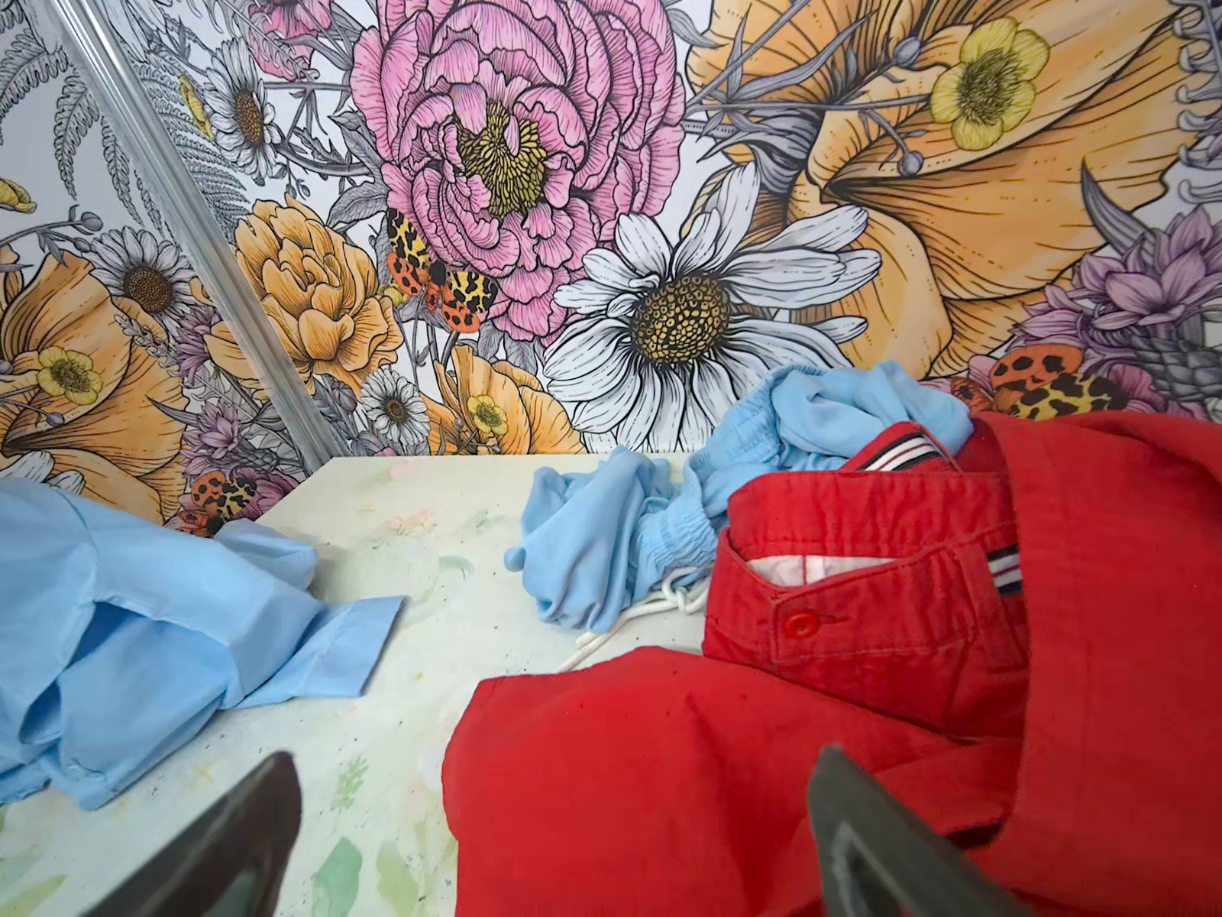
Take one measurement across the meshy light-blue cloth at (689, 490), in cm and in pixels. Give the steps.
Actual span ≈ 32.6 cm
Edge pixels: (522, 576), (911, 377)
Span in pixels = √((911 - 522)² + (576 - 377)²) = 437 px
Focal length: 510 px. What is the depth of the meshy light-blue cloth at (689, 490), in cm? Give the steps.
Distance from the camera = focal length × actual span / span in pixels = 510 × 32.6 / 437 = 38.0 cm
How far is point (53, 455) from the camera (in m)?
0.599
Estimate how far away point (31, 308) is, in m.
0.579
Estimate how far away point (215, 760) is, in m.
0.405
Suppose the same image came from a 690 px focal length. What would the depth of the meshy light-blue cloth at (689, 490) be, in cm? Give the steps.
Distance from the camera = focal length × actual span / span in pixels = 690 × 32.6 / 437 = 51.5 cm
